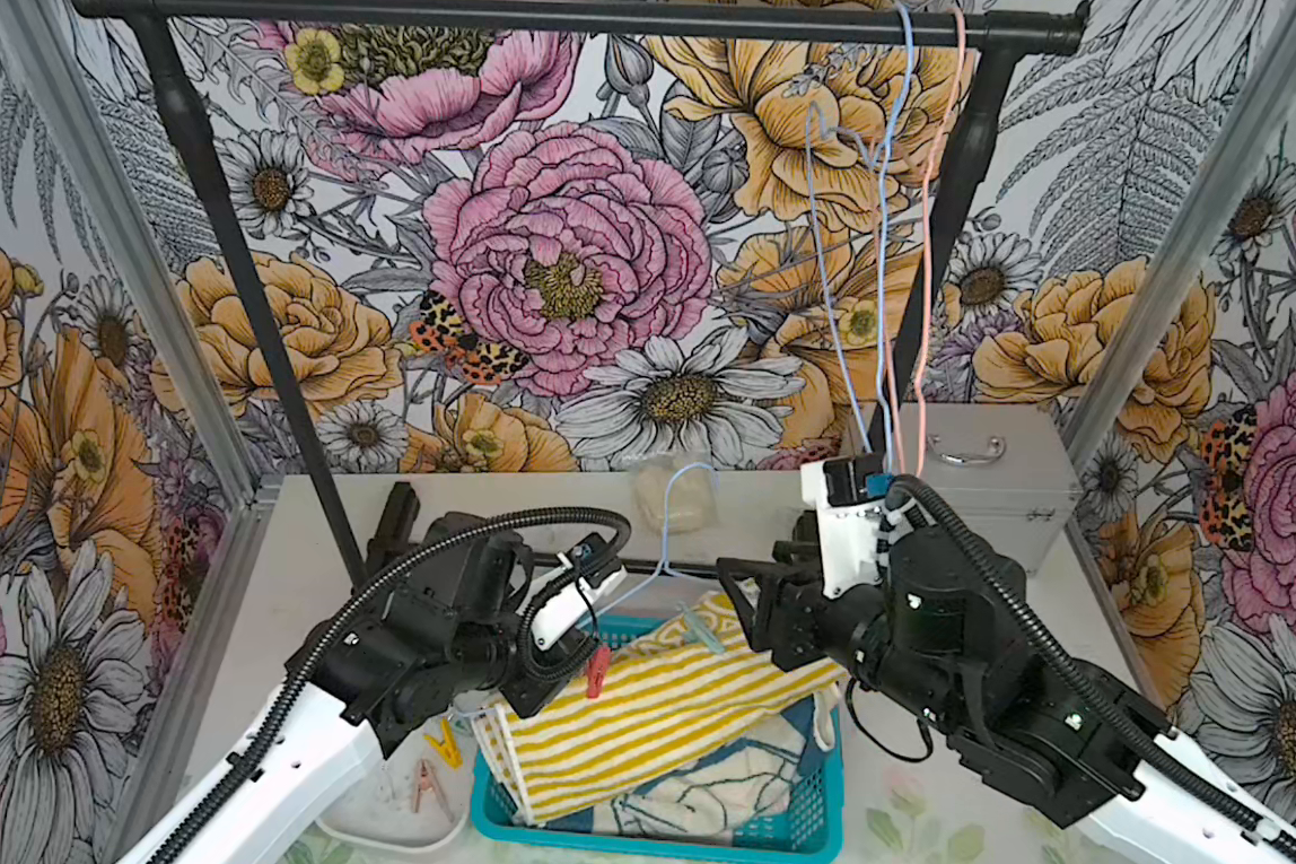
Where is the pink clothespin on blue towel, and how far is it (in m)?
(426, 776), 0.933 m
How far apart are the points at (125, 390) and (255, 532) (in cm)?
27.0
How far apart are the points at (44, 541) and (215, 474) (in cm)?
37.3
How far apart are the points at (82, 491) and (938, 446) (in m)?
0.969
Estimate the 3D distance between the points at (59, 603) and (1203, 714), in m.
1.249
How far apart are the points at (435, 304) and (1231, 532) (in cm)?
95.1
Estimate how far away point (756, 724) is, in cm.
85.5
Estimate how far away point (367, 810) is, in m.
0.923
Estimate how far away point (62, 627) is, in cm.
87.1
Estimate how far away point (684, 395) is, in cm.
116.9
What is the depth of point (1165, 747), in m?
0.456
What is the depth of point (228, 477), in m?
1.232
